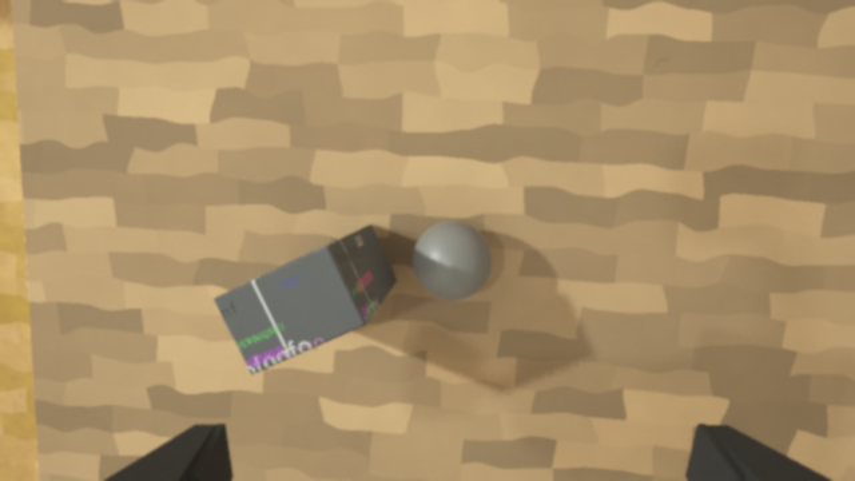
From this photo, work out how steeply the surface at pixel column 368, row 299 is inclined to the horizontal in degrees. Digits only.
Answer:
90
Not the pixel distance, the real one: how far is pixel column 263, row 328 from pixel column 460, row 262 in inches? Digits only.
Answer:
3.2
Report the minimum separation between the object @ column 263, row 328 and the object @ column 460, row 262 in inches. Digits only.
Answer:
0.5
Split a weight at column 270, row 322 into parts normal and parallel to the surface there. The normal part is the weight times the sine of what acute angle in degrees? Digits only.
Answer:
90
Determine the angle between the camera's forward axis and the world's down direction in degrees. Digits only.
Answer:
8
